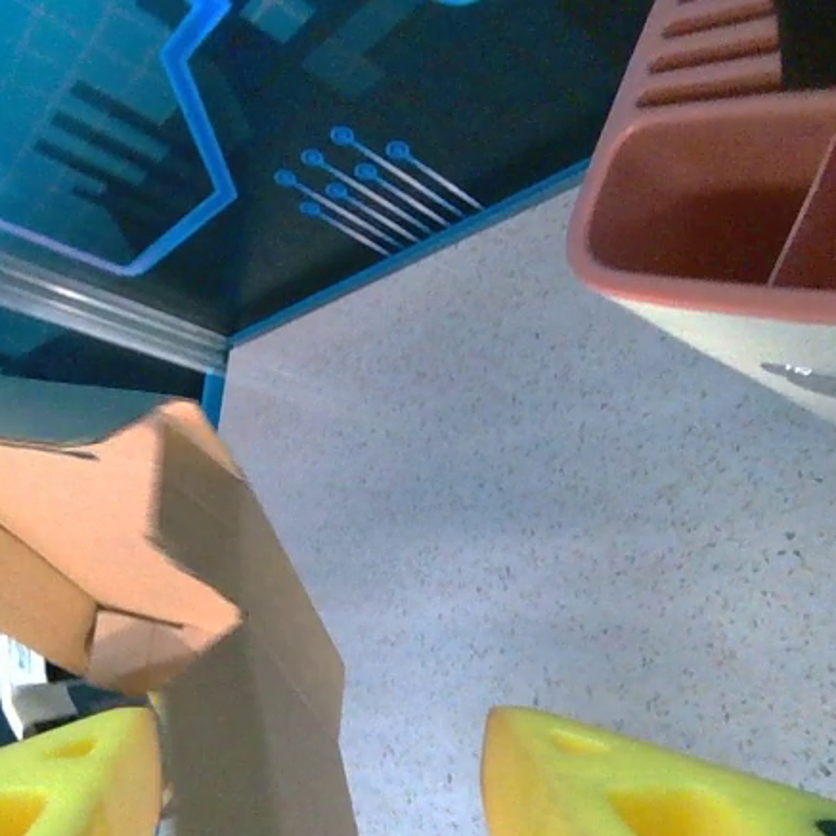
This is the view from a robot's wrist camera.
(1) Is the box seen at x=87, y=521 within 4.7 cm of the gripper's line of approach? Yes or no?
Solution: No
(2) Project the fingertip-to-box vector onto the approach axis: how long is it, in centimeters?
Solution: ~17.9 cm
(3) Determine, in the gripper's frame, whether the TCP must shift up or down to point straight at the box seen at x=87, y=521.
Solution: Down
